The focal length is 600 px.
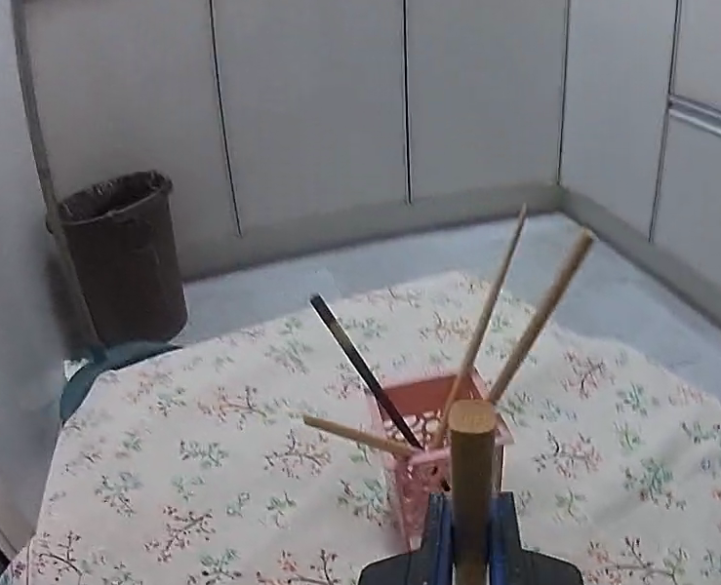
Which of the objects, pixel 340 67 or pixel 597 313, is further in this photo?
pixel 340 67

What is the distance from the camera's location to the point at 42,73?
1.072m

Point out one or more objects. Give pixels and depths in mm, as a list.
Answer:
- floral tablecloth (204, 509): 445 mm
- pink perforated holder (428, 470): 344 mm
- wooden chopstick (471, 555): 110 mm
- dark waste bin (122, 253): 1035 mm

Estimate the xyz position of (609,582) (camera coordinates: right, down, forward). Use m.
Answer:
(0.161, 0.193, 0.342)

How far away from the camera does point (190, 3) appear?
109.6cm

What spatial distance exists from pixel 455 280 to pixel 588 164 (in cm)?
83.3

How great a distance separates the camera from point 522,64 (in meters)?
1.328

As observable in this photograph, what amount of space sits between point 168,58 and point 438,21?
58.1 centimetres

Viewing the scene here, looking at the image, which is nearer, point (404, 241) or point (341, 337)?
point (341, 337)

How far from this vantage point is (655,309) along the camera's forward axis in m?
1.108

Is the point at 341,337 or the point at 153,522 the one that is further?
the point at 153,522

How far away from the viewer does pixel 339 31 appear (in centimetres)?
120.2

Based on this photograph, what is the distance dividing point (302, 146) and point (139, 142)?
362 mm

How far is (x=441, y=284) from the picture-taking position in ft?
2.278

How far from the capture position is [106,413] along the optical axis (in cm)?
56.2

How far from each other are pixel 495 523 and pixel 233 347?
1.778 feet

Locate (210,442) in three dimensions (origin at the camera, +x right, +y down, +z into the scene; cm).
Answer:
(-13.5, 12.6, 50.6)

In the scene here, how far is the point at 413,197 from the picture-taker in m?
1.438
